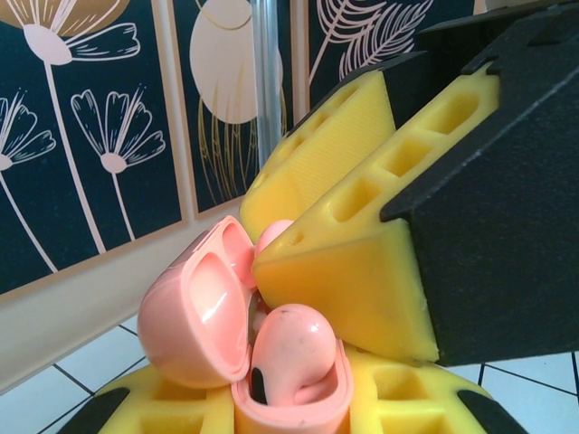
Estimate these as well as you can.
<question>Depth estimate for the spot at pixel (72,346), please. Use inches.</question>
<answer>~21.0 inches.</answer>
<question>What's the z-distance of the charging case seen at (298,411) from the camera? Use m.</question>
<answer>~0.056 metres.</answer>
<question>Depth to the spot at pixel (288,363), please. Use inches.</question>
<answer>~2.5 inches.</answer>
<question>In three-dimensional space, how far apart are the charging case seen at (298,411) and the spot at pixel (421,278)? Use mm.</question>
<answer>~30 millimetres.</answer>
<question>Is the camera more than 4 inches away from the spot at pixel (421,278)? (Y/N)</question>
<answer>N.</answer>
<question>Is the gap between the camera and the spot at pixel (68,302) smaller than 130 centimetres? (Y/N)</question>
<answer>Y.</answer>
